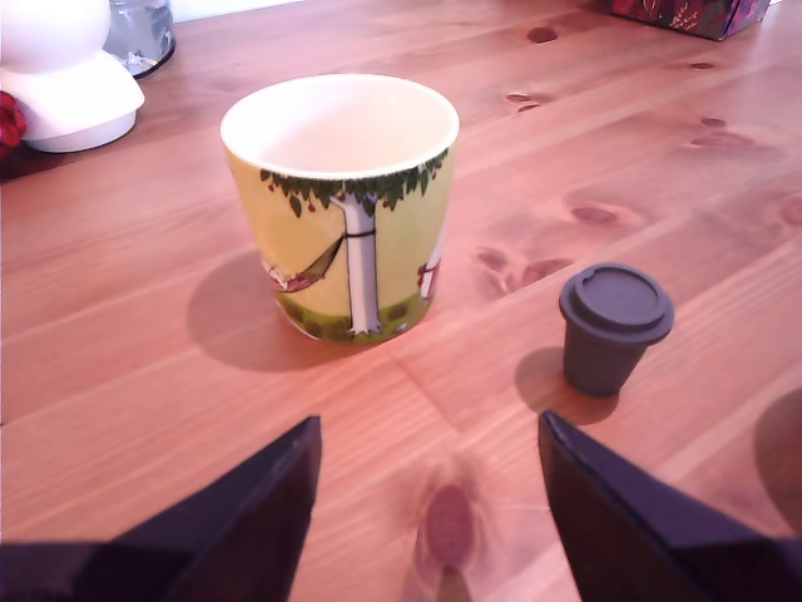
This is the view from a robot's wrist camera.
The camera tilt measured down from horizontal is 42 deg.
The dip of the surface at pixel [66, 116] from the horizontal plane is 73 deg.
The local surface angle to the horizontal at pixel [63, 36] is 82 deg.
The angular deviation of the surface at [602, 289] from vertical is 88 deg.
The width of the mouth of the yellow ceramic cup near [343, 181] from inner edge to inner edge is 7.7 centimeters.
